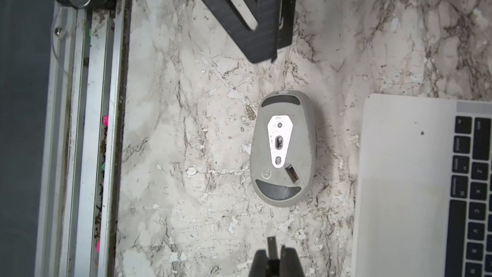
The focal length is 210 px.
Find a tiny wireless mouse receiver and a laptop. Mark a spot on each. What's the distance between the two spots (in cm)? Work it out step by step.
Tiny wireless mouse receiver: at (282, 158), depth ≈ 20.1 cm
Laptop: at (462, 259), depth ≈ 21.7 cm
Offset in the image plane ≈ 20.8 cm
Depth offset = 21.7 - 20.1 = 1.6 cm
Total distance = √(offset in the image plane² + depth offset²) = √(20.8² + 1.6²) = 20.9 cm
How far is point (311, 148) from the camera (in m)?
0.198
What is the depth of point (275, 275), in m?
0.087
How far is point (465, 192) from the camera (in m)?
0.218
